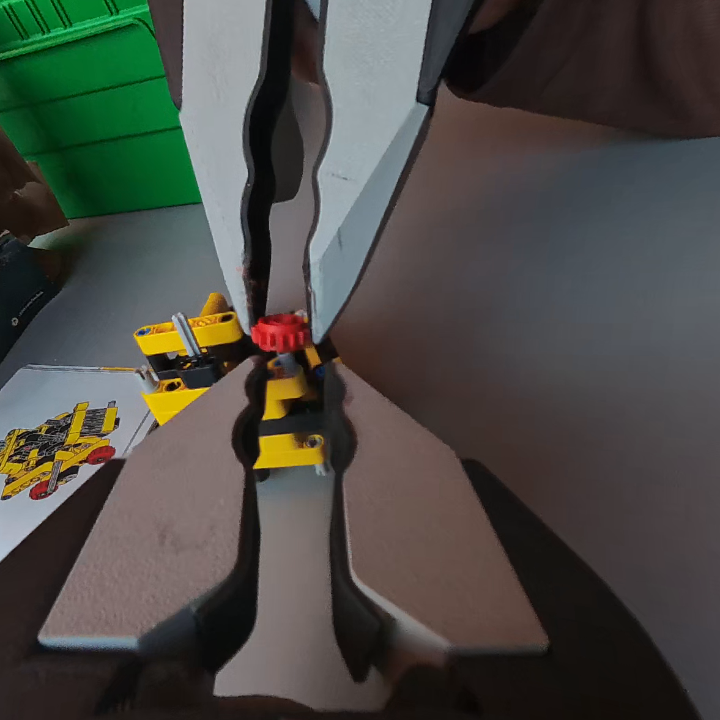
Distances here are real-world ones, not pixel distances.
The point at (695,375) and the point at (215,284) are 21.5 cm apart.
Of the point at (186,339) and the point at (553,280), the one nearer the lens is the point at (186,339).
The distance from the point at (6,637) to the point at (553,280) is 22.5 cm.
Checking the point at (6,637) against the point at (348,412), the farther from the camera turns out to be the point at (348,412).
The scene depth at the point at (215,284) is 26.5 cm.
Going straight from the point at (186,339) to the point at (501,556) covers 11.4 cm.
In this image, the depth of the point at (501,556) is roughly 7.6 cm.
